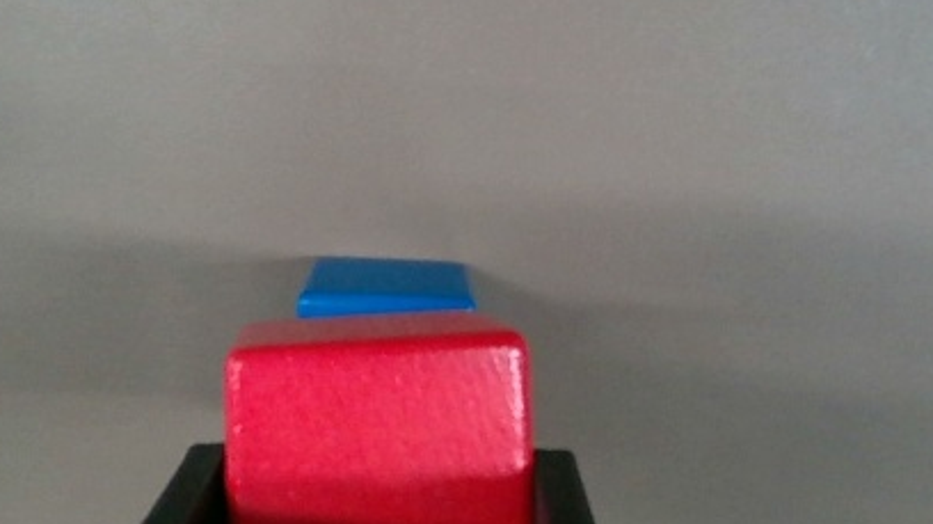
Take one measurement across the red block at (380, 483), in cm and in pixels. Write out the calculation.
True span ≈ 5.0 cm
Endpoints: (227, 489), (531, 479)
Span in pixels = sqrt((531 - 227)^2 + (489 - 479)^2) = 304 px
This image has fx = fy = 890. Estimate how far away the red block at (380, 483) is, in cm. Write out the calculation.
Depth = focal length * true span / span in pixels = 890 * 5.0 / 304 = 14.6 cm
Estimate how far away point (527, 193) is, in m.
0.292
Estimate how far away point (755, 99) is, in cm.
29.0
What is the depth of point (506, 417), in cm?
14.7
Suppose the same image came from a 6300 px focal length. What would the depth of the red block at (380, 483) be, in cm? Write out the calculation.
Depth = focal length * true span / span in pixels = 6300 * 5.0 / 304 = 103.6 cm
